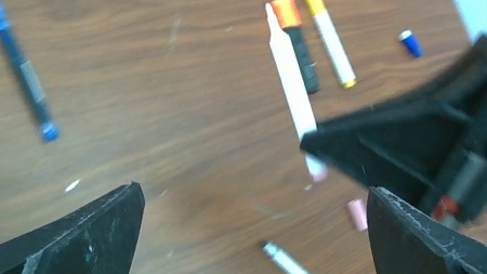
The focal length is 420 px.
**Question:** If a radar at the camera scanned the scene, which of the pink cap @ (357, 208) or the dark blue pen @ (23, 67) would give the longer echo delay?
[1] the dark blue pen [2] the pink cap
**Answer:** 2

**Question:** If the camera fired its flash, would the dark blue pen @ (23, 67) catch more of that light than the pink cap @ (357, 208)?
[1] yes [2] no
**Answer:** 1

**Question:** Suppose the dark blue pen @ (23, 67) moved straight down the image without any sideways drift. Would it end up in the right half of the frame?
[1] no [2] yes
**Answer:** 1

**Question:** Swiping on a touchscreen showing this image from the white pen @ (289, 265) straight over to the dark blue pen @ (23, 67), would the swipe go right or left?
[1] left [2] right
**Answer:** 1

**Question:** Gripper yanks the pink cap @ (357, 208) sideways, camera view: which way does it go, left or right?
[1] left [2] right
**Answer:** 1

